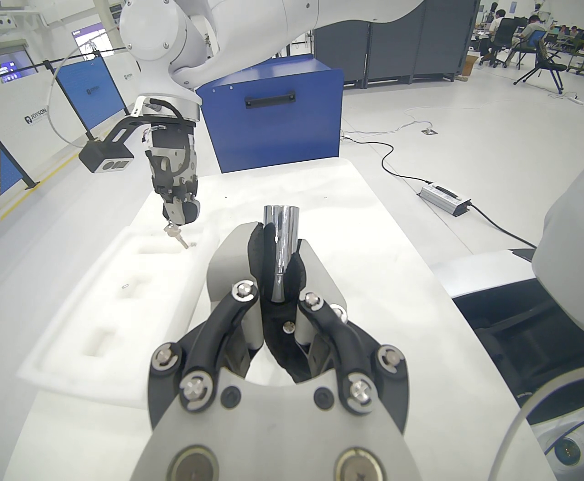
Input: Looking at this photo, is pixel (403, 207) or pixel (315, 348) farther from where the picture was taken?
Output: Pixel (403, 207).
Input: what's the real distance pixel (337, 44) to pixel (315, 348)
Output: 4.504 metres.
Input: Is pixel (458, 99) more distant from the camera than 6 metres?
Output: Nope.
